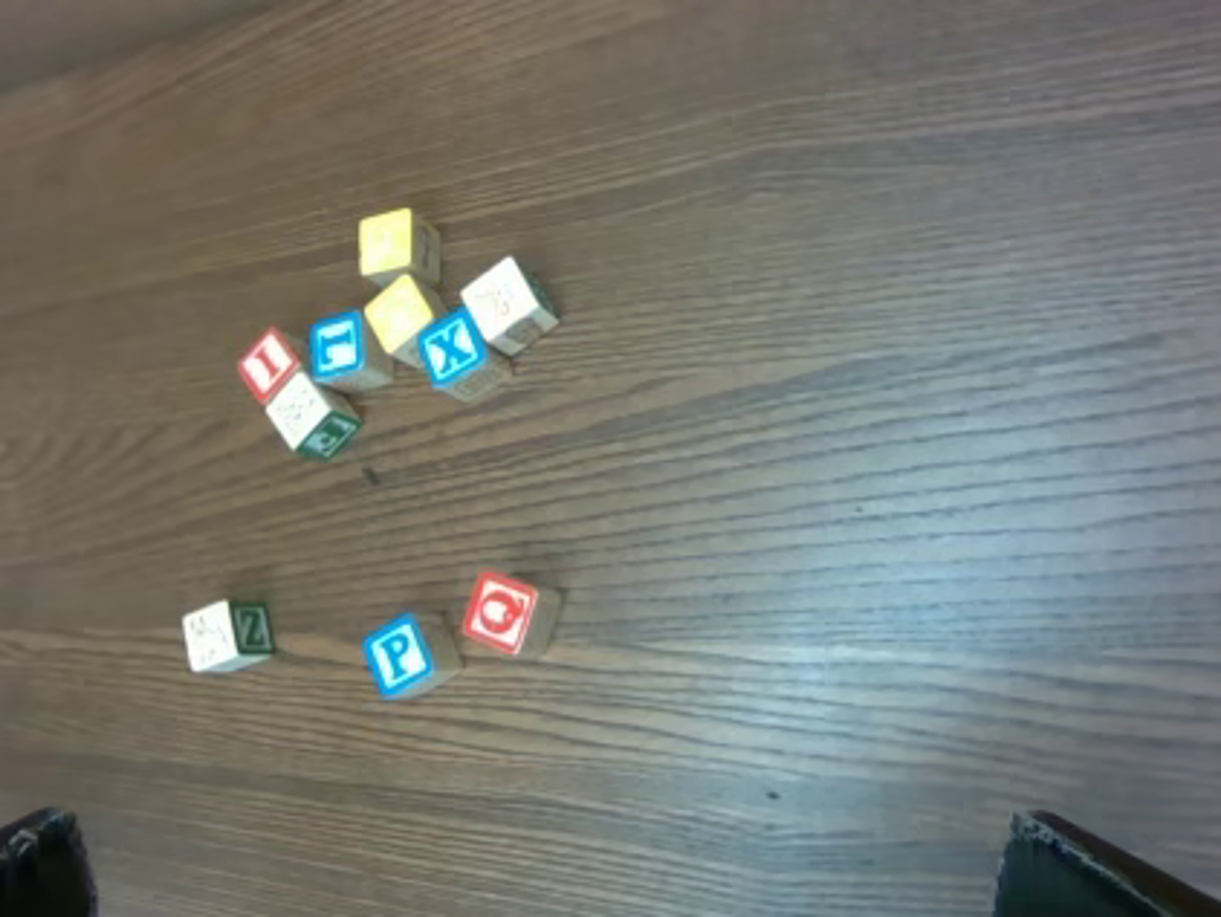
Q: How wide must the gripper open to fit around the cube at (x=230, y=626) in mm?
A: 43
